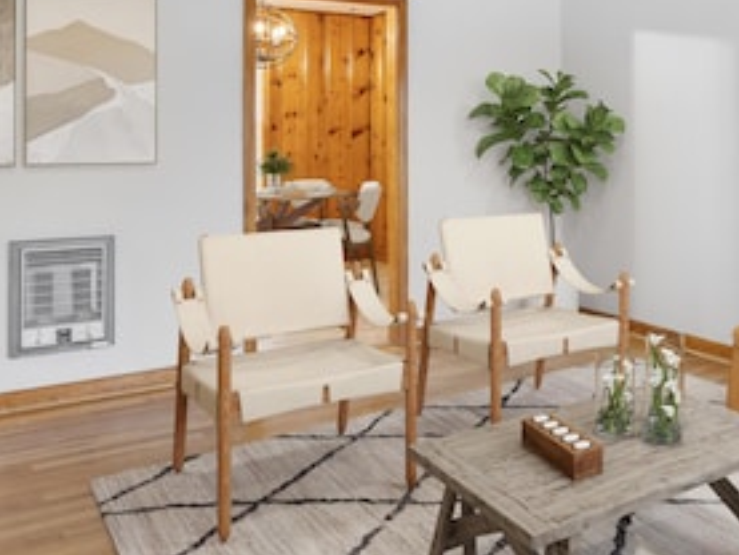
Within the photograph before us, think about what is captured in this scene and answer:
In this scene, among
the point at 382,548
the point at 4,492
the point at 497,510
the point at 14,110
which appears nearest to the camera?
the point at 497,510

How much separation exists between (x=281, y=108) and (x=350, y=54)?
0.99 metres

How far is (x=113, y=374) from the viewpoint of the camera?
4.84m

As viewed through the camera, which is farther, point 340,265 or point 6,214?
point 6,214

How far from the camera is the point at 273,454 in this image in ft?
12.4

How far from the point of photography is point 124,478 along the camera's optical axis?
12.0 ft

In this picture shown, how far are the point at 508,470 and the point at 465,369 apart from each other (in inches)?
98.6

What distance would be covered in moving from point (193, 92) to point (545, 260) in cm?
213

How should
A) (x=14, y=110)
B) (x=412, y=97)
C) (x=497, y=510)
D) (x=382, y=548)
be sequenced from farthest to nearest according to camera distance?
(x=412, y=97) > (x=14, y=110) > (x=382, y=548) > (x=497, y=510)

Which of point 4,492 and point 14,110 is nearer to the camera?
point 4,492

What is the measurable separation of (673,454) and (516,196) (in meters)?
3.65

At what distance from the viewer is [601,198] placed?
18.4 feet

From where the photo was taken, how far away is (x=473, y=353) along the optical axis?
368 cm

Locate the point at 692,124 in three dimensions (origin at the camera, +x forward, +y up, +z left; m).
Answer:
(4.77, 0.92, -1.93)

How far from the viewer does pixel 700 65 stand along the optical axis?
4.65 m

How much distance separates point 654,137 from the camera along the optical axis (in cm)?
508

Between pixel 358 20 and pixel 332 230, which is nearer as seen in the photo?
pixel 332 230

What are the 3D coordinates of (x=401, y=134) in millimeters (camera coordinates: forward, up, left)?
(5443, 921, -215)

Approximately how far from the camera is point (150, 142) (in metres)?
4.76

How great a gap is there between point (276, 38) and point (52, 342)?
3.03 metres

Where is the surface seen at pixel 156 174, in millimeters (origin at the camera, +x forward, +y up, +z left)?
(4817, 567, 1099)

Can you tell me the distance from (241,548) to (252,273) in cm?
109

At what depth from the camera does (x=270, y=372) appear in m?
3.28
